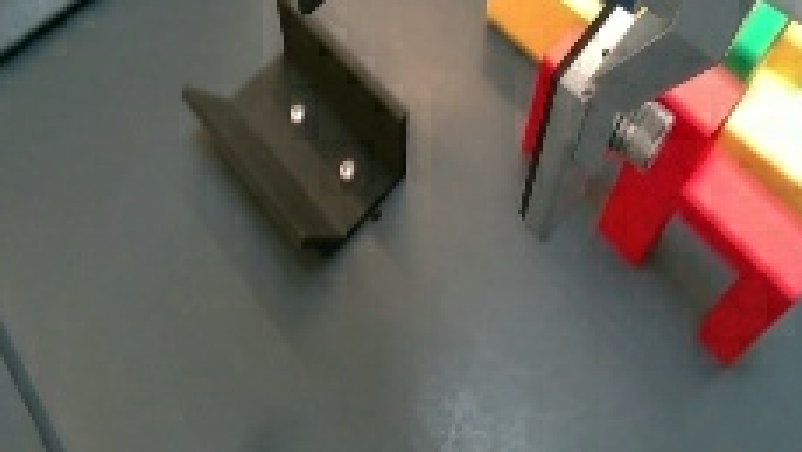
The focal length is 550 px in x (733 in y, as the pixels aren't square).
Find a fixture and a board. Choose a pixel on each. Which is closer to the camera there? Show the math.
Fixture: pixel (306, 134), depth ≈ 37.3 cm
Board: pixel (446, 352), depth ≈ 31.2 cm
Comparison: 31.2 < 37.3
Answer: board
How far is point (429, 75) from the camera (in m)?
0.400
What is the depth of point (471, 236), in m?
0.344
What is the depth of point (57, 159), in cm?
37.1
